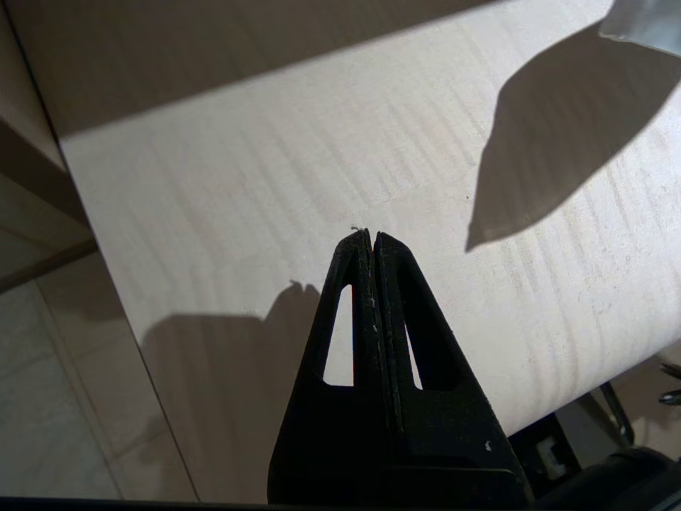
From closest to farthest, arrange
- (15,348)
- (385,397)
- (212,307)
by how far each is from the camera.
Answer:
(385,397) < (212,307) < (15,348)

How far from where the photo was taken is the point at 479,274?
0.715 feet

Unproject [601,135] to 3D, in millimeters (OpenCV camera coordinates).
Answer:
(136, -63, 244)

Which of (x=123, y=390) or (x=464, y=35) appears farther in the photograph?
(x=123, y=390)

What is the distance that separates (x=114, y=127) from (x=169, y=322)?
8.9 centimetres

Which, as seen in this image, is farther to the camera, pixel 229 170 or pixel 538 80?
pixel 538 80

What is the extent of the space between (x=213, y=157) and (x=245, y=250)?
4.4 centimetres

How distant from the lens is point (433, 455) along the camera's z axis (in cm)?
7.0

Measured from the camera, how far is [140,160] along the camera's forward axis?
0.20m

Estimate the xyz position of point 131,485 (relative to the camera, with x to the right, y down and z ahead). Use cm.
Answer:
(-41.8, 45.9, 89.9)

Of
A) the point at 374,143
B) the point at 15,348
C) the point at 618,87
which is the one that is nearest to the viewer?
the point at 374,143

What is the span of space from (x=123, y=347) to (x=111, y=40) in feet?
2.75

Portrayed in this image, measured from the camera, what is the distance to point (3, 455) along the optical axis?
0.87 m

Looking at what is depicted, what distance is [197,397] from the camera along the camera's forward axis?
187mm

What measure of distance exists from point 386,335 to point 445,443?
23 millimetres

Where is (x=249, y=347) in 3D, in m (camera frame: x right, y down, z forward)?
(-0.039, 0.039, 0.194)

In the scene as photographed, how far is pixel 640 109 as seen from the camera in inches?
9.89

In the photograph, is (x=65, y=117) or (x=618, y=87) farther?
(x=618, y=87)

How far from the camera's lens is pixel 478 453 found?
0.07m

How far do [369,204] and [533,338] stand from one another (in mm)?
99

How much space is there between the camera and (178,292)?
0.19 m

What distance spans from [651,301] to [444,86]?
15.0 centimetres

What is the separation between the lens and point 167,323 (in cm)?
18.9
